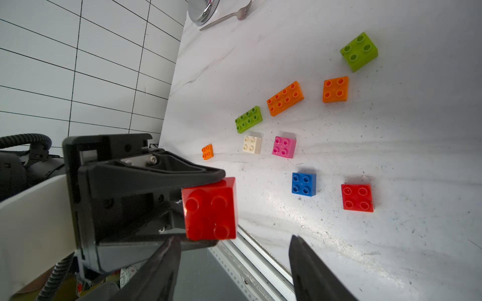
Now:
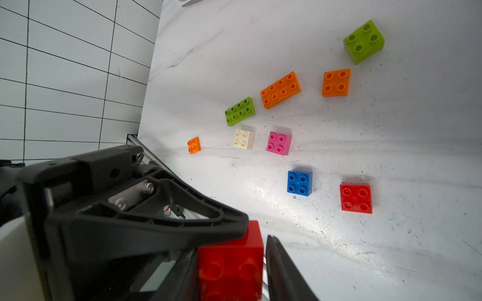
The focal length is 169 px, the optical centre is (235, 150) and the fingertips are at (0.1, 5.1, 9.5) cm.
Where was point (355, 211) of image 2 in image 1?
[356, 209]
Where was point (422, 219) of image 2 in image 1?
[425, 218]
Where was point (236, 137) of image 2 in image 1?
[244, 143]
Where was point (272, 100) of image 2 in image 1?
[277, 107]
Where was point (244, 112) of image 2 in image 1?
[252, 119]
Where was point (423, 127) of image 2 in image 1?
[420, 127]
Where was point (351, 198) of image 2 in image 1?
[352, 197]
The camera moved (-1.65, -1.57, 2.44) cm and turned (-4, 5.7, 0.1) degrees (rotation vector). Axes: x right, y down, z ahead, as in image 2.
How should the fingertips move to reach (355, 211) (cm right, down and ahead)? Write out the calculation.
Match in image 1: (356, 209)
Lens distortion: small
Without the rotation = (356, 209) rotated by (4, -5.7, -0.1) degrees = (330, 193)
Parallax in x = 330 - 355 = -25 px
Pixels from centre = 330 - 235 = 95 px
Depth = (focal length * move right - pixels from centre * move ahead) / parallax = (169 * (-1.65) - 95 * 2.44) / (-25) = (-278.85 - 231.8) / (-25) = -510.65 / (-25) = 20.4 cm
Right of the camera ~ 14.5 cm
Down from the camera ~ 6.8 cm
Offset = (right, down, depth) - fingertips = (14.5, 6.8, 20.4) - (0.1, 5.1, 9.5) = (14.4, 1.7, 10.9) cm
Is that point where the fingertips would close? no
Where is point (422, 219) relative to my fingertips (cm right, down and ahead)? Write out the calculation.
Match in image 1: (425, 218)
Lens distortion: small
Without the rotation = (425, 218) rotated by (4, -5.7, -0.1) degrees = (387, 199)
Parallax in x = 387 - 422 = -35 px
Pixels from centre = 387 - 235 = 152 px
Depth = (focal length * move right - pixels from centre * move ahead) / parallax = (169 * (-1.65) - 152 * 2.44) / (-35) = (-278.85 - 370.88) / (-35) = -649.73 / (-35) = 18.6 cm
Right of the camera ~ 20.6 cm
Down from the camera ~ 7.1 cm
Offset = (right, down, depth) - fingertips = (20.6, 7.1, 18.6) - (0.1, 5.1, 9.5) = (20.5, 2.0, 9.1) cm
Is that point where the fingertips would close? no
